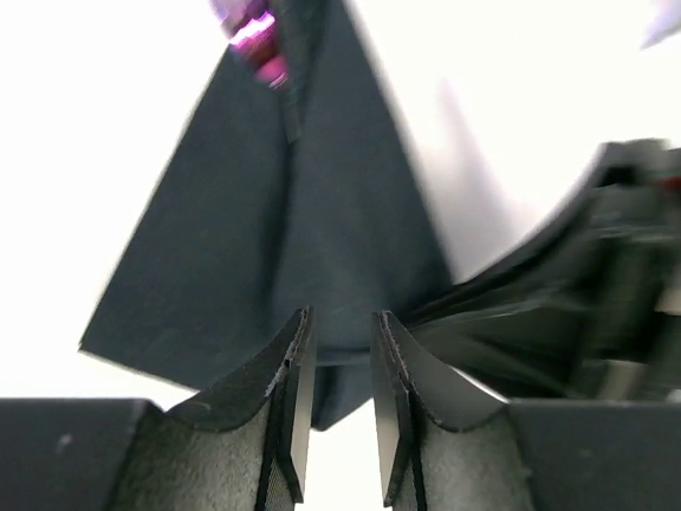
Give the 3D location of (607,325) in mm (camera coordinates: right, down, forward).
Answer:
(82, 22, 140)

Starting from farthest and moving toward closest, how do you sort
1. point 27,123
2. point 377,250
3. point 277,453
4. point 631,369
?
point 377,250 > point 27,123 > point 631,369 > point 277,453

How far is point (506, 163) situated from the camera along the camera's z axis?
240 mm

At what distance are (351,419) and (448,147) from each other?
0.144 m

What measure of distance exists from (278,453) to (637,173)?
0.133 meters

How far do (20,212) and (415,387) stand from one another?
0.558 feet

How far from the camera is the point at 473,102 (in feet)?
0.754

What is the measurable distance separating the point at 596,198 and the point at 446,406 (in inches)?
3.70

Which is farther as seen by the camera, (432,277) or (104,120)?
(432,277)

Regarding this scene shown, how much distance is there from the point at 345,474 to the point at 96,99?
0.674ft

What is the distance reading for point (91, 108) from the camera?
18.3cm

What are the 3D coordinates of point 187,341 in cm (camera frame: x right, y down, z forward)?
(-6.7, 3.7, 20.3)

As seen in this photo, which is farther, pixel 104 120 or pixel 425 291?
pixel 425 291

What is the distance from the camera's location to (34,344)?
0.609ft

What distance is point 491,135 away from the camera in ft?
0.770

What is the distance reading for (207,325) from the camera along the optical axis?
20.5 centimetres

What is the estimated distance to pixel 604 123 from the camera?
255 millimetres

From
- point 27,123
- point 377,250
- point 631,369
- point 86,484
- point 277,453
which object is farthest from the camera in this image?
point 377,250

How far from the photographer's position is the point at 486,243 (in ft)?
0.792

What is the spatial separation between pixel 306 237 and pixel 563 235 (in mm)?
105

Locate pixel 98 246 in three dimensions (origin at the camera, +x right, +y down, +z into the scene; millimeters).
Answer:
(-97, -4, 189)

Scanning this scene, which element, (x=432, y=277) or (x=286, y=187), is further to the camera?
(x=432, y=277)

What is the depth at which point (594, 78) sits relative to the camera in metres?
0.249
